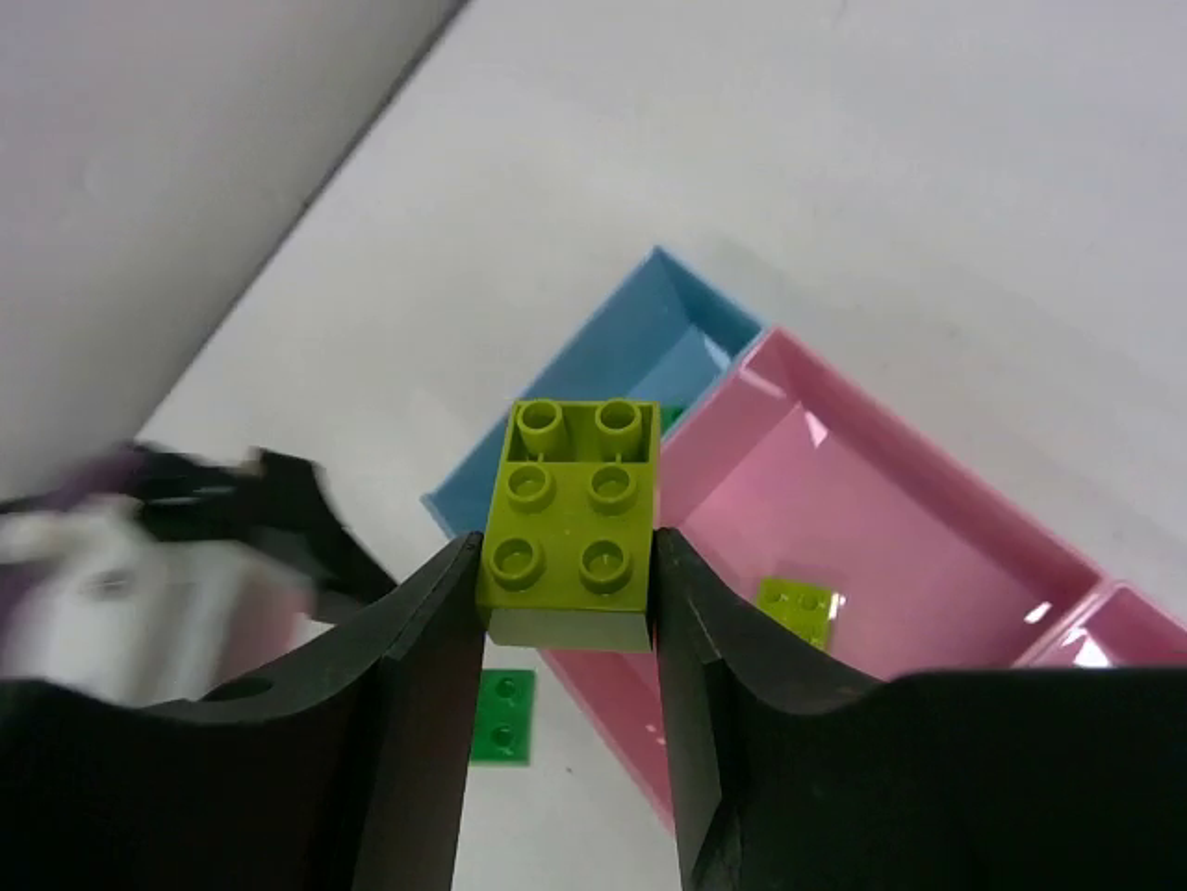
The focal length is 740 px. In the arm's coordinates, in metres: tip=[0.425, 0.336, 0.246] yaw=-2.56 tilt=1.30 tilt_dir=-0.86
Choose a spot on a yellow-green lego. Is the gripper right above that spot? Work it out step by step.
Yellow-green lego: at (566, 520)
Going straight down, the gripper lands at: (571, 545)
Error right in the image ≈ 0.006 m
Error up in the image ≈ 0.001 m
Image right, in the arm's axes = (cos(yaw), sin(yaw)) = (cos(-2.56), sin(-2.56)) = (-0.836, -0.549)
Image up, in the arm's axes = (-sin(yaw), cos(yaw)) = (0.549, -0.836)
Move = error right × image right + error up × image up = 0.006 × (-0.836, -0.549) + 0.001 × (0.549, -0.836) = (-0.004, -0.004) m
New position = tip + move = (0.425, 0.336) + (-0.004, -0.004) = (0.421, 0.332) m
Length of the move = √((-0.004)² + (-0.004)²) = 0.006 m
Lined up (within 0.02 m)? 0.006 < 0.02, so yes
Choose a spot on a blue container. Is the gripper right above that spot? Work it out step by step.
Blue container: at (612, 353)
Going straight down, the gripper lands at: (571, 545)
Error right in the image ≈ -0.059 m (as if seen from straight overhead; perspective puts the point's pixel right of the landing spot)
Error up in the image ≈ 0.145 m
Image right, in the arm's axes = (cos(yaw), sin(yaw)) = (cos(-2.56), sin(-2.56)) = (-0.836, -0.549)
Image up, in the arm's axes = (-sin(yaw), cos(yaw)) = (0.549, -0.836)
Move = error right × image right + error up × image up = -0.059 × (-0.836, -0.549) + 0.145 × (0.549, -0.836) = (0.129, -0.089) m
New position = tip + move = (0.425, 0.336) + (0.129, -0.089) = (0.554, 0.247) m
Length of the move = √(0.129² + (-0.089)²) = 0.157 m
Lined up (within 0.02 m)? 0.157 ≥ 0.02, so no
